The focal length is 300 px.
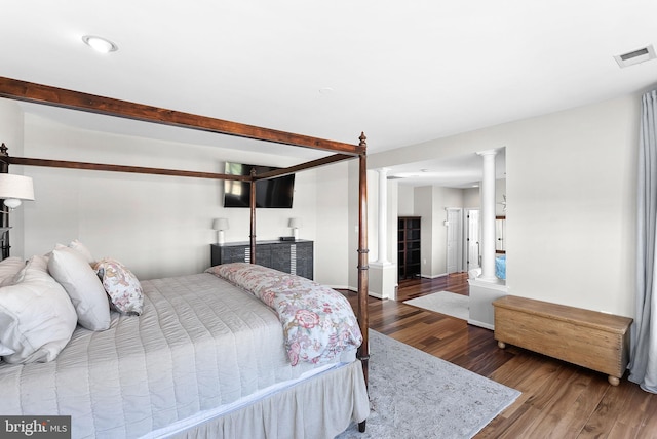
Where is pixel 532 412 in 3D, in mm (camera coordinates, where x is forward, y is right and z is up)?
(2150, 1454, -1381)

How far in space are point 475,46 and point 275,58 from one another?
1316 millimetres

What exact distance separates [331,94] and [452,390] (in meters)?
2.68

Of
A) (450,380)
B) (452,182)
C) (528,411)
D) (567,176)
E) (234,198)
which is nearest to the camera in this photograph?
(528,411)

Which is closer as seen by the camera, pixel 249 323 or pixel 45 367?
pixel 45 367

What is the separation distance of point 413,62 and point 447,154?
2177 mm

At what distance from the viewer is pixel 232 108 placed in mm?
3029

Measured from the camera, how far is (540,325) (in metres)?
2.89

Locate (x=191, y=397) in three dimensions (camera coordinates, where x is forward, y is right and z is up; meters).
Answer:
(1.37, -0.62, -0.81)

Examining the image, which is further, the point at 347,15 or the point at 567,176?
the point at 567,176

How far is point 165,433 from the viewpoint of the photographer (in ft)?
4.40

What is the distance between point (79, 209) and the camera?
3721 mm

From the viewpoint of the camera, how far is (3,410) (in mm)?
1045

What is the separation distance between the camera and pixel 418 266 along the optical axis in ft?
24.2

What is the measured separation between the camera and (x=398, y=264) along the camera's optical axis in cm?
693

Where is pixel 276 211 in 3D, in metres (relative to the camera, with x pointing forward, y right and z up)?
(5.34, -0.92, 0.14)

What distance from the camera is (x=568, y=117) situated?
3.04 metres

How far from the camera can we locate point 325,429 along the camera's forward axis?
1.75 meters

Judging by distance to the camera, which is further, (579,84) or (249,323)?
(579,84)

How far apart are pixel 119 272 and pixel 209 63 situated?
1.55 metres

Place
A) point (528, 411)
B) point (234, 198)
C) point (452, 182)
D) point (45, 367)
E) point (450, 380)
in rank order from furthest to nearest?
1. point (452, 182)
2. point (234, 198)
3. point (450, 380)
4. point (528, 411)
5. point (45, 367)

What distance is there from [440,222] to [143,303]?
691cm

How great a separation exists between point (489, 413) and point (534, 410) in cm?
35
